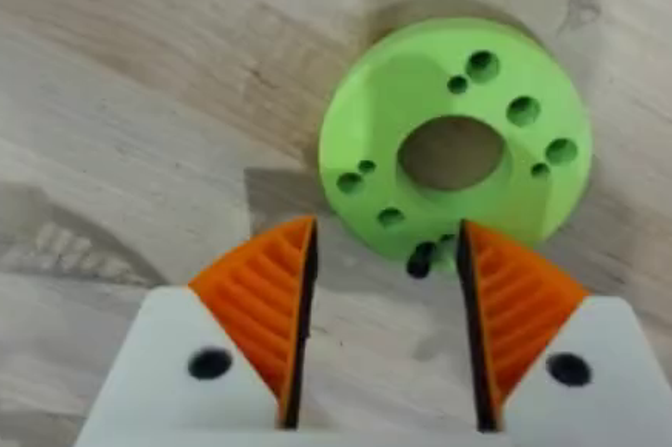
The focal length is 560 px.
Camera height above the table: 18.1 cm
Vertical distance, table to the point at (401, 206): 1.9 cm
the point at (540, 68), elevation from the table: 1.9 cm
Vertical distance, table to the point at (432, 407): 0.0 cm
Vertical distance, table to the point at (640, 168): 0.0 cm
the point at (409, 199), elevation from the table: 1.9 cm
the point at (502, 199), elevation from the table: 1.9 cm
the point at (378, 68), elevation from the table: 1.9 cm
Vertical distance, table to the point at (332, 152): 2.0 cm
